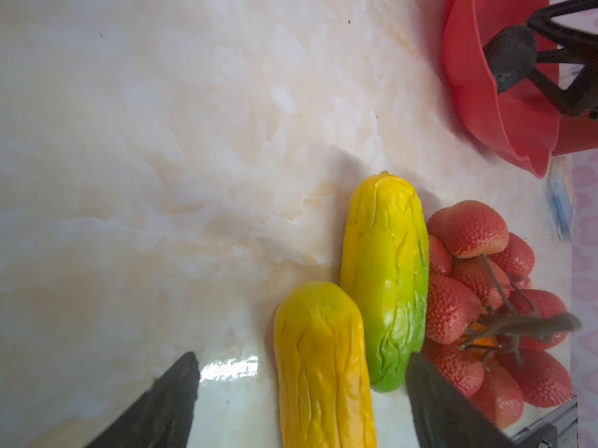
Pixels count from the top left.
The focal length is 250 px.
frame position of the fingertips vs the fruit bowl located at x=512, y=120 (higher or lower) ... lower
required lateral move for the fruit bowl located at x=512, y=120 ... right
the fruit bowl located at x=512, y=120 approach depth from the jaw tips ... 28 cm
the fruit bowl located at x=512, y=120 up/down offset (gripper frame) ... 5 cm up
